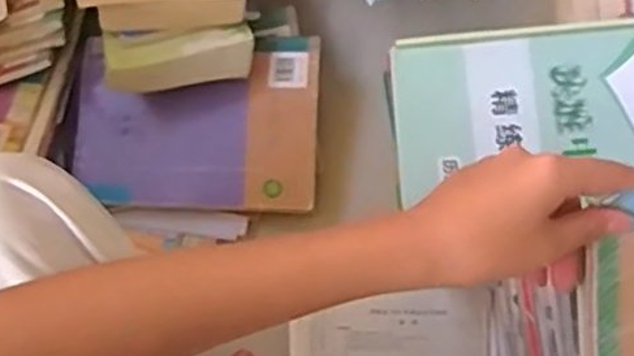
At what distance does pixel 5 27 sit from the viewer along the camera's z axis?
0.87 m

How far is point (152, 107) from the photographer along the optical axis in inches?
34.43

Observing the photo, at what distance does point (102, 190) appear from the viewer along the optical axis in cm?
87.1

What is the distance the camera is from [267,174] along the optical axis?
853 mm

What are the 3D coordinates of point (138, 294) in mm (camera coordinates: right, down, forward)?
(-76, 50, 345)

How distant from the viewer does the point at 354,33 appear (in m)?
0.94

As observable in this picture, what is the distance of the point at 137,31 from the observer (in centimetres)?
84.1

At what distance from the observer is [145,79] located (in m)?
0.83

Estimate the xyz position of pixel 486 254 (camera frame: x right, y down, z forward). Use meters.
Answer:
(0.079, 0.036, 0.373)

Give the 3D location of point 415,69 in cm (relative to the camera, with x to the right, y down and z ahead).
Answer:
(11.0, -11.8, 90.9)

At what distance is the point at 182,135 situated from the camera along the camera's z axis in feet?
2.85

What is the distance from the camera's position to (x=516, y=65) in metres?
0.76
